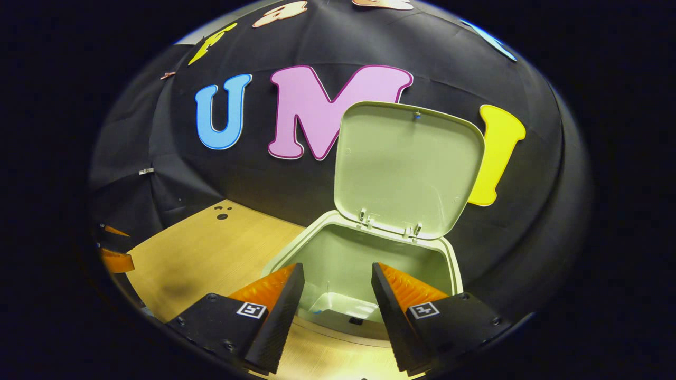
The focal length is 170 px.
In camera coordinates, the spot at x=293, y=92 has a depth of 33 centimetres.
Seen from the camera, the spot at x=238, y=260 lies at a depth of 43 centimetres.
The camera depth at the raised lid @ x=406, y=169 is 20 centimetres.
The camera's distance to the tabletop @ x=212, y=248 comes out to 44 centimetres.
The spot at x=433, y=280 and the spot at x=238, y=115 are 65 centimetres apart.
